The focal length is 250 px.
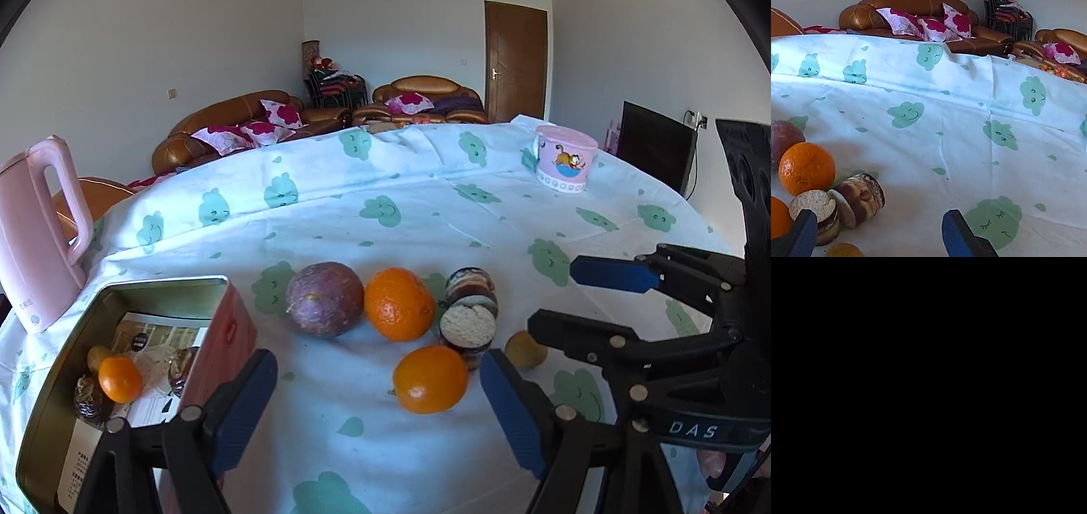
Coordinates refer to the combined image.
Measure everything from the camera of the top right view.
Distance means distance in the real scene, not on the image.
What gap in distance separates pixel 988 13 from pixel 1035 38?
857mm

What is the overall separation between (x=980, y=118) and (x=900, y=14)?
2.228 m

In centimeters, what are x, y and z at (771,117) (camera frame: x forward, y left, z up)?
(27.8, 20.1, 1.7)

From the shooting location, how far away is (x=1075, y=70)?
8.729 ft

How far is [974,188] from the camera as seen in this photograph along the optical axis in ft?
0.738

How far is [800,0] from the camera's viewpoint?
1.965m

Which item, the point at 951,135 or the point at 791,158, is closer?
the point at 791,158

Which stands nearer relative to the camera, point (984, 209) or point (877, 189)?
point (877, 189)

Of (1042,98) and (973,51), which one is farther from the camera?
(973,51)

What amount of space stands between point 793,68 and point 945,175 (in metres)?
0.354

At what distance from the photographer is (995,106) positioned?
370 mm

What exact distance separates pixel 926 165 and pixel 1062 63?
10.267 ft

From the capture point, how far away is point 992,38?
311.8 centimetres

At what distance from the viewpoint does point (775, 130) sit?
186 millimetres

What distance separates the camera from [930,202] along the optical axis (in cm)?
20.5

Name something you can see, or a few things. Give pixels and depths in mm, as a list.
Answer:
- purple passion fruit [778, 142]: 183 mm

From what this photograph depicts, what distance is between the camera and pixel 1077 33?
120.60 inches

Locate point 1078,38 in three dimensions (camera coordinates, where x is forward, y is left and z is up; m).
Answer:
(3.020, -2.245, 1.314)
